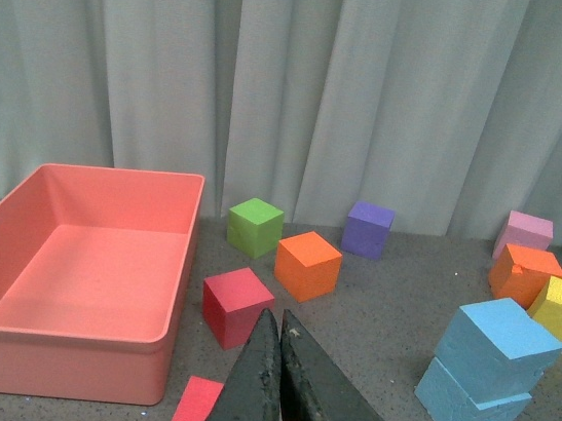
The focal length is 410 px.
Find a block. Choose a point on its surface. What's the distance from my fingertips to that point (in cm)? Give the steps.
Where the fingertips would meet: at (274, 323), depth ~ 10.2 cm
Block: at (307, 264), depth ~ 50.3 cm
Forward = object depth - fingertip depth = 50.3 - 10.2 = 40.1 cm
Right of the fingertips ~ 8.2 cm
Down from the fingertips ~ 0.0 cm
Distance = sqrt(forward**2 + right**2 + down**2) = sqrt(40.1**2 + 8.2**2 + 0.0**2) = 40.9 cm
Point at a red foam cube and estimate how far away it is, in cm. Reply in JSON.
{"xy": [199, 396], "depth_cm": 33.6}
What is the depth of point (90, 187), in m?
0.608
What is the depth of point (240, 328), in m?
0.445
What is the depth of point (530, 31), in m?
0.546
